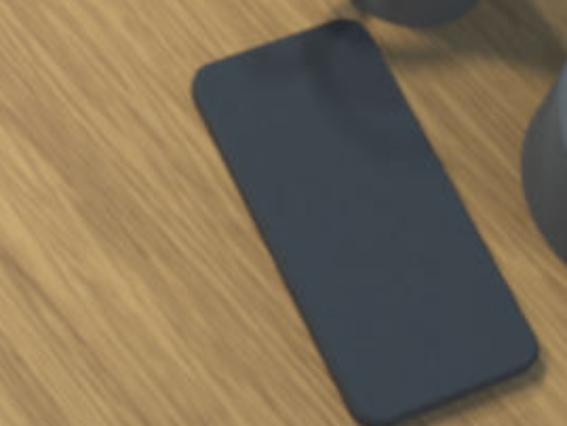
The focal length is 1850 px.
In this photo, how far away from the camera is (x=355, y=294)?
677 mm

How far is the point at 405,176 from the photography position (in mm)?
701

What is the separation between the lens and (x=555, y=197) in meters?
0.69

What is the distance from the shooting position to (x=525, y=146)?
71.8cm
